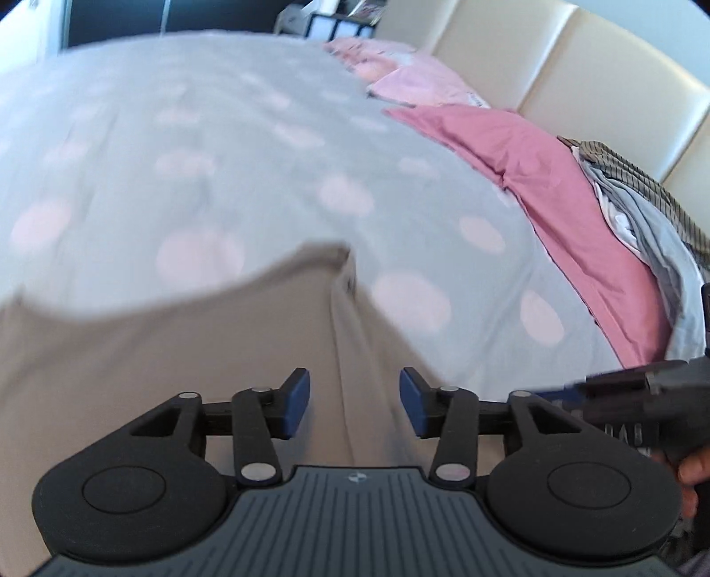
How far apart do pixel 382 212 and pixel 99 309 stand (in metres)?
0.255

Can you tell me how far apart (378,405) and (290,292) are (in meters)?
0.091

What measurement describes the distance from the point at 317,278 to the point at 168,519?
191mm

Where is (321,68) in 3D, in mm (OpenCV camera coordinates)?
(-79, -494, 585)

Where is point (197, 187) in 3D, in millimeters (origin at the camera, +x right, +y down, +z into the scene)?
(-137, -94, 247)

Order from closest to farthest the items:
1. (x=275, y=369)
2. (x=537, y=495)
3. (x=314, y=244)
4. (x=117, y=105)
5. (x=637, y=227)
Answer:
(x=537, y=495) → (x=275, y=369) → (x=314, y=244) → (x=117, y=105) → (x=637, y=227)

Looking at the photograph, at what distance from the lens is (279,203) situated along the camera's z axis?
26.9cm

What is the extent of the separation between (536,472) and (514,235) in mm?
381

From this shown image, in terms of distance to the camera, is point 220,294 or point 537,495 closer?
point 537,495

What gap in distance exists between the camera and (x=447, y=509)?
0.160 ft

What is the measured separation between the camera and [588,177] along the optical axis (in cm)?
44.7

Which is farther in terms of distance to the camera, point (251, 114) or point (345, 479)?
point (251, 114)

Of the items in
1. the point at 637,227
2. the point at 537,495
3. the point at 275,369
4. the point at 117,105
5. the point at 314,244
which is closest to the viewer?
the point at 537,495

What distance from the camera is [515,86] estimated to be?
2.443 ft

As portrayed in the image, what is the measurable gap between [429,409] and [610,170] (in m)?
0.592

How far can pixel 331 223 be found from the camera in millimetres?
275

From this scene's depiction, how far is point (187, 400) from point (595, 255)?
515mm

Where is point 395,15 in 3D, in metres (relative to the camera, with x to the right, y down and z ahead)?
(0.162, -1.207, 1.022)

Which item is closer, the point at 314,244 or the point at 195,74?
the point at 314,244

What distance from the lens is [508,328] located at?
0.271m

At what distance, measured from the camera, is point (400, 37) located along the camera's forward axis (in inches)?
41.04

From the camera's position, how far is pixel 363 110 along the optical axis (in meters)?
0.479

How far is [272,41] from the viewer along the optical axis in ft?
2.181
